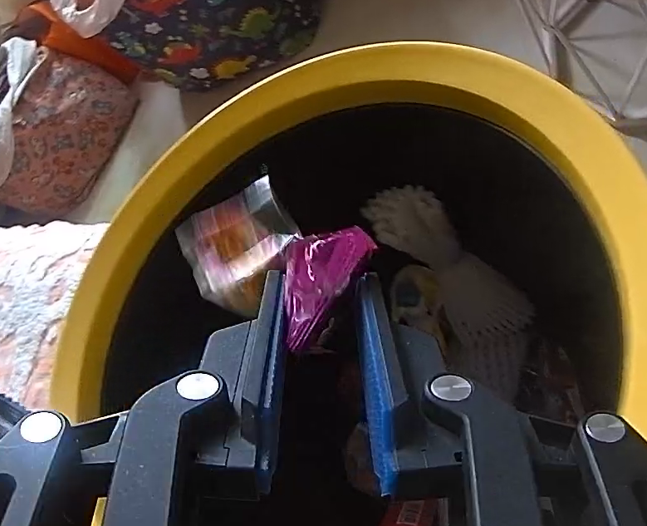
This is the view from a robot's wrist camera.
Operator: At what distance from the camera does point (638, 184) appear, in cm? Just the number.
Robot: 12.7
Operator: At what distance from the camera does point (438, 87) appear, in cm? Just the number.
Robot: 19.5
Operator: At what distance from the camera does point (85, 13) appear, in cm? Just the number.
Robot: 90.1
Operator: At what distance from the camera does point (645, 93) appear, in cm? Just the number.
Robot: 63.2
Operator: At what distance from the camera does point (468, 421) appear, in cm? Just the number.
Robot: 7.4
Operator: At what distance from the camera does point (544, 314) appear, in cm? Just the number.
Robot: 30.9
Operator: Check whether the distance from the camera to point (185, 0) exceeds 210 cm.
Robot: No.
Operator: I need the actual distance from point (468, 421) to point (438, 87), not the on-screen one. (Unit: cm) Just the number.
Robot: 15.6
